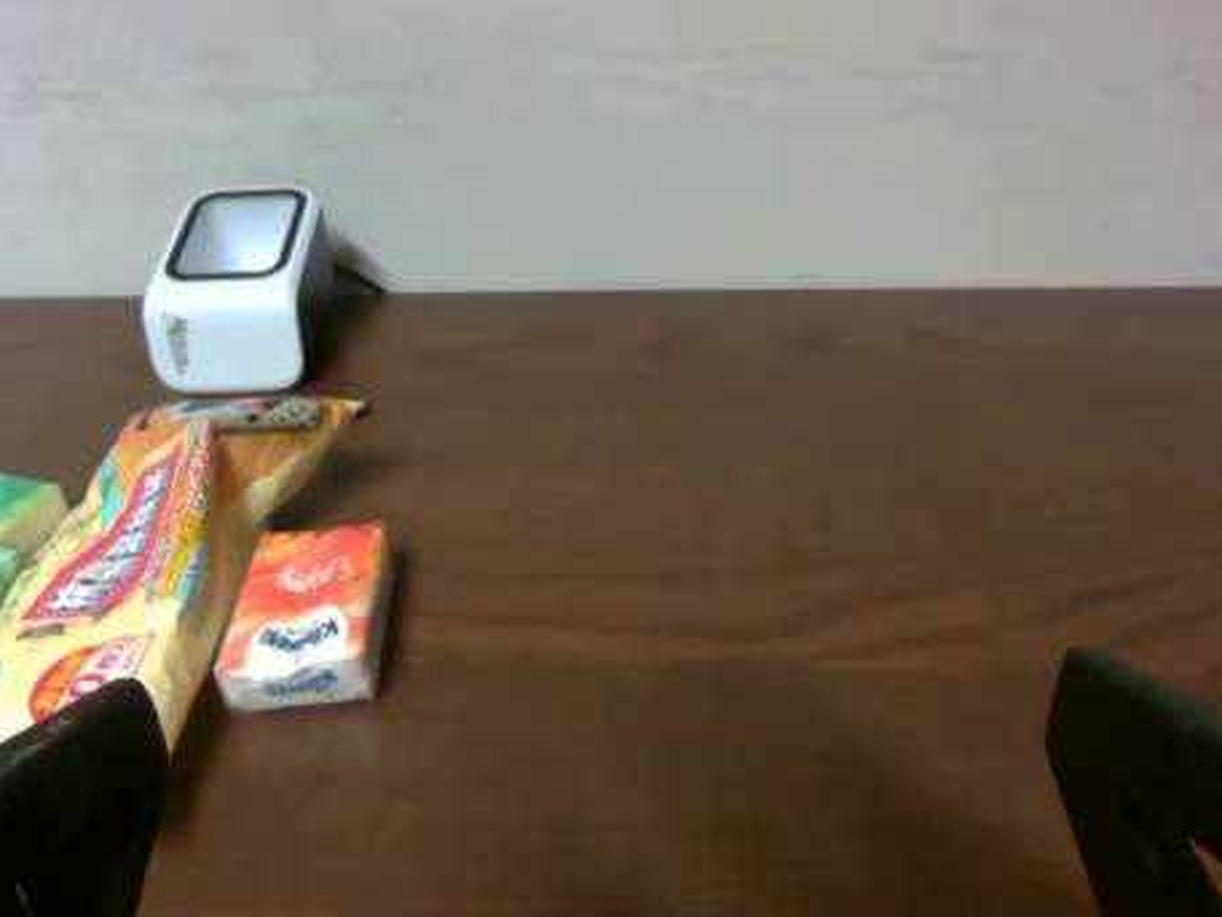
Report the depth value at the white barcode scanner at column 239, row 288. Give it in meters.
Around 0.481 meters.
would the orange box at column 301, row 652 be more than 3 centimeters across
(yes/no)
yes
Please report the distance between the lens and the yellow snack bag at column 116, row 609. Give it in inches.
11.7 inches from the camera.
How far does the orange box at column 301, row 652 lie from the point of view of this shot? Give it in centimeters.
29.3 centimeters, roughly.
